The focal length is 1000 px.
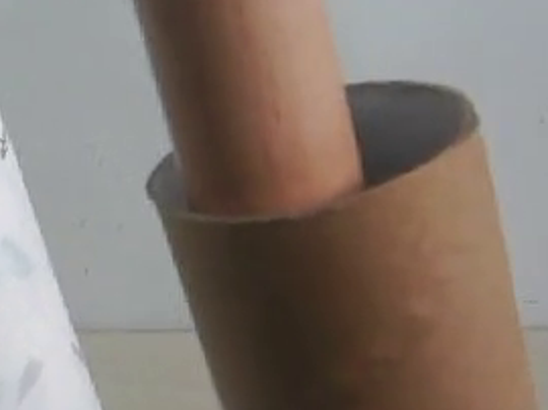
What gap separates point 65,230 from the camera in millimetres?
642

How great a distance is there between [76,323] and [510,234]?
0.30m

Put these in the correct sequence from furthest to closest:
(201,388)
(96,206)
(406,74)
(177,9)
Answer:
(96,206)
(201,388)
(406,74)
(177,9)

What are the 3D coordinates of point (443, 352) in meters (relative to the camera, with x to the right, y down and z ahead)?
(0.023, 0.020, 0.137)

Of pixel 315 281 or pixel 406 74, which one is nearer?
pixel 315 281

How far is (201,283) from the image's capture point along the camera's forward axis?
14.0 centimetres

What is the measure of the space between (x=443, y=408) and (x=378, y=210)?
0.03 meters

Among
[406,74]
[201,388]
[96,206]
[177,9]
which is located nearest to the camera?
[177,9]

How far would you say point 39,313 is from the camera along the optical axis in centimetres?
37.8

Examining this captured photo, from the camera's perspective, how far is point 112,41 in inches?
22.18

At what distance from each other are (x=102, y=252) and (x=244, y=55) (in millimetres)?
528

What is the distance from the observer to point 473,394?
0.14 m

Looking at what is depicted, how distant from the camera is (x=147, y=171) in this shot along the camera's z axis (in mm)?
598

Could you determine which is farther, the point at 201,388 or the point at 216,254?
the point at 201,388

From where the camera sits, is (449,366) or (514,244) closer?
(449,366)

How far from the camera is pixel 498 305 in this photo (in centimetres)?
14.4

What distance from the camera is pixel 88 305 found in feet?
2.19

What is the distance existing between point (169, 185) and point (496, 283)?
49 millimetres

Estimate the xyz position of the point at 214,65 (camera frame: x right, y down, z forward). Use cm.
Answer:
(-0.8, -1.8, 12.5)

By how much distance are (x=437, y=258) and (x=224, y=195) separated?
2.9cm

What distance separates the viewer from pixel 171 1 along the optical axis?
12.3cm

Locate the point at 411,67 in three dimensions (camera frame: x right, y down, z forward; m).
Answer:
(0.070, -0.070, 0.512)

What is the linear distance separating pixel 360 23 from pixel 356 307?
1.292 ft
